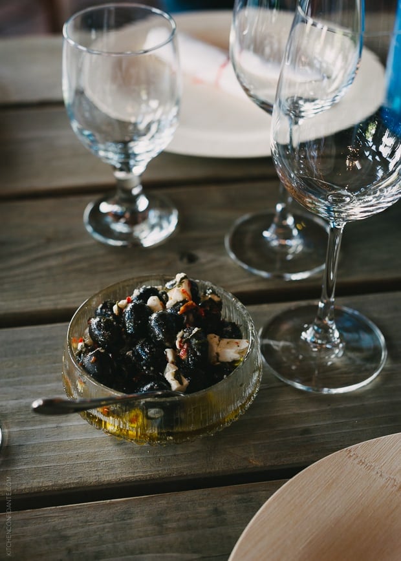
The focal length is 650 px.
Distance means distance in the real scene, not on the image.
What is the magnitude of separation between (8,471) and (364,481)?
0.80 feet

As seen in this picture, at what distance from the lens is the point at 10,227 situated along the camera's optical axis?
2.28ft

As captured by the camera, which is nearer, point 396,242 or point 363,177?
point 363,177

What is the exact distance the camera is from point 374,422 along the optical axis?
0.50 metres

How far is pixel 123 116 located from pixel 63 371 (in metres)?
0.34

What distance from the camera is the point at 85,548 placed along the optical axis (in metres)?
0.41

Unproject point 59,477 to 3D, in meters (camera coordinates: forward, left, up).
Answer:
(0.45, 0.10, -0.14)

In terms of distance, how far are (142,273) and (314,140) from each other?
225 millimetres

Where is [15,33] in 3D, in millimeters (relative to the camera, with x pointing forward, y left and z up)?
(2174, 623, 830)

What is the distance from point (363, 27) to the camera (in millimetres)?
585

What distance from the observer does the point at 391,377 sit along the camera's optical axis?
534 mm

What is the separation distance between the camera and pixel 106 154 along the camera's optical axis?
667 millimetres

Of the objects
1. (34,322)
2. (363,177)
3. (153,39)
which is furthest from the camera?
(153,39)

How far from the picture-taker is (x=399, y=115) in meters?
0.47

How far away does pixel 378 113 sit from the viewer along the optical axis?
474 millimetres

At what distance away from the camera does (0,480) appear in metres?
0.45

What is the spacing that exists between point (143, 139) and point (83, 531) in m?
0.41

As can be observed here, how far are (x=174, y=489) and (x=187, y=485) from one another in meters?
0.01

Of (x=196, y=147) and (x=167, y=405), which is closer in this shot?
(x=167, y=405)

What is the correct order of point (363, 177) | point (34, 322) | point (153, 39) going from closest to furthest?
point (363, 177)
point (34, 322)
point (153, 39)

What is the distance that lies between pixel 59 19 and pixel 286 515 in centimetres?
201

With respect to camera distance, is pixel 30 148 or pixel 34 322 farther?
pixel 30 148

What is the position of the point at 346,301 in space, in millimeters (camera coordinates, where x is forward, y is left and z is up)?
(612, -138, -20)
